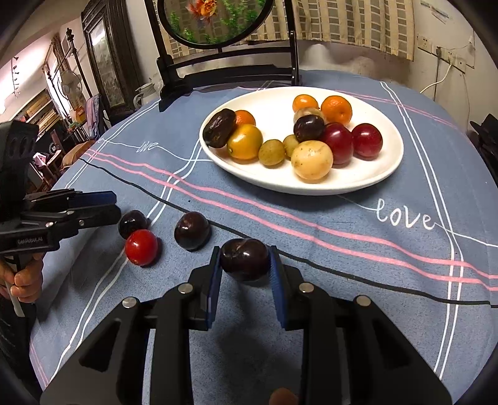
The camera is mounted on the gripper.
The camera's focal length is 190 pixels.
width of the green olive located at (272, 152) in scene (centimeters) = 2.6
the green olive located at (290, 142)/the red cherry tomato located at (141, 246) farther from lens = green olive
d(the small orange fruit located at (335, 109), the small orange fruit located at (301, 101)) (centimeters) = 5.2
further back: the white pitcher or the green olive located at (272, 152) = white pitcher
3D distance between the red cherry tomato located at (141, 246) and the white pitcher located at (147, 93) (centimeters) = 100.9
